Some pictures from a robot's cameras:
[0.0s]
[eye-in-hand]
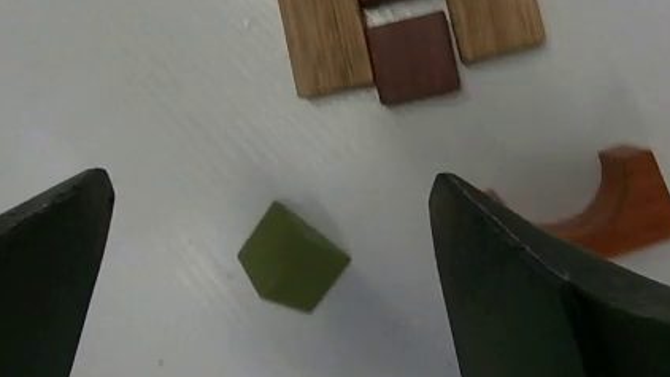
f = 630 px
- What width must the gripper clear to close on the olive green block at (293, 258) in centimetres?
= 3.7
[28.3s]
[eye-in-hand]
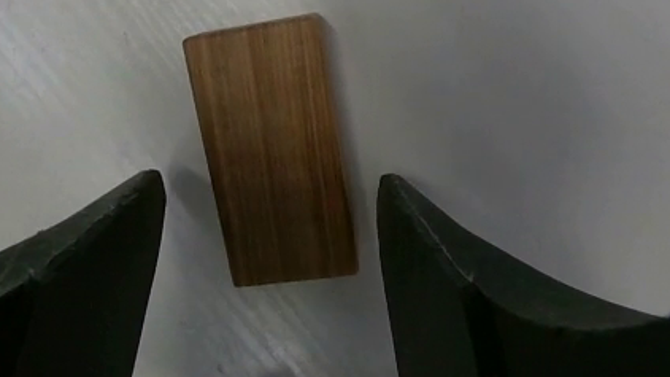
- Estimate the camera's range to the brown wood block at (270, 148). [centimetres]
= 13.7
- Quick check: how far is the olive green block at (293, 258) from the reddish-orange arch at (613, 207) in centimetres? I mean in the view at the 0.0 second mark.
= 11.4
